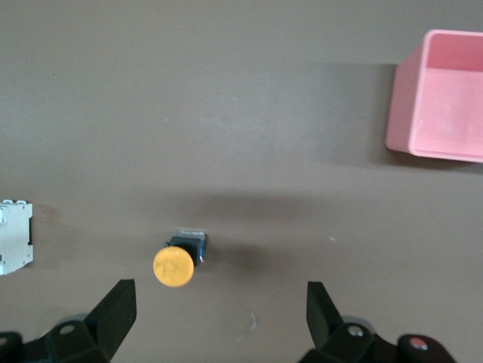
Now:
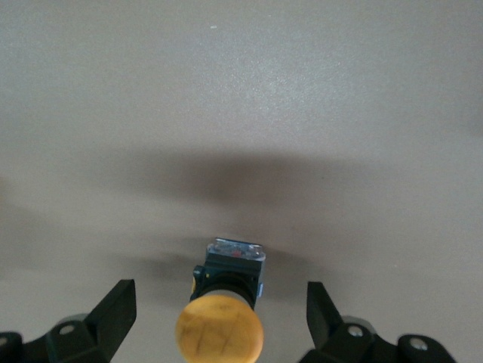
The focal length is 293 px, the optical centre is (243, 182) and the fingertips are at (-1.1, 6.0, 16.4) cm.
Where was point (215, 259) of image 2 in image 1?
[176, 238]
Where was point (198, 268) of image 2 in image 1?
[167, 243]
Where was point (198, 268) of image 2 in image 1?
[166, 243]
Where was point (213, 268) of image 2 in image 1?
[174, 242]
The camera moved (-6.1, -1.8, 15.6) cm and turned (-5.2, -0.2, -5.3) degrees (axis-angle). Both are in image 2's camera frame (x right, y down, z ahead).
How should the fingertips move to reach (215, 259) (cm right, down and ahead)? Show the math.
Match in image 1: (176, 238)
Lens distortion: small
Without the rotation = (176, 238) rotated by (5.2, 0.2, 5.3) degrees = (174, 205)
Disparity in y = 205 − 259 = -54 px
Pixels from centre = 205 − 182 = 23 px
Depth = (focal length × move down − pixels from centre × move ahead) / disparity = (293 × (-1.8) − 23 × 15.6) / (-54) = (-527.4 − 358.8) / (-54) = -886.2 / (-54) = 16.4 cm
Right of the camera = (x − centre x) × depth / focal length = (215 − 243) × 16.4 / 293 = -1.6 cm
Down from the camera = (y − centre y) × depth / focal length = (259 − 182) × 16.4 / 293 = 4.3 cm
From the fingertips = (right, down, depth) − fingertips = (-1.6, 4.3, 16.4) − (-1.1, 6.0, 16.4) = (-0.5, -1.7, 0.0) cm
Is that point where the fingertips would close? maybe
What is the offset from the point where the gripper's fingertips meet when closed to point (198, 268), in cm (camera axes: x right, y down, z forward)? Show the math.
Match in image 1: (167, 243)
Lens distortion: small
Without the rotation = (167, 243) rotated by (5.2, 0.2, 5.3) degrees = (165, 209)
Disparity in y = 209 − 268 = -59 px
Pixels from centre = 209 − 182 = 27 px
Depth = (focal length × move down − pixels from centre × move ahead) / disparity = (293 × (-1.8) − 27 × 15.6) / (-59) = (-527.4 − 421.2) / (-59) = -948.6 / (-59) = 16.1 cm
Right of the camera = (x − centre x) × depth / focal length = (198 − 243) × 16.1 / 293 = -2.5 cm
Down from the camera = (y − centre y) × depth / focal length = (268 − 182) × 16.1 / 293 = 4.7 cm
From the fingertips = (right, down, depth) − fingertips = (-2.5, 4.7, 16.1) − (-1.1, 6.0, 16.4) = (-1.4, -1.3, -0.3) cm
Is that point where the fingertips would close? maybe
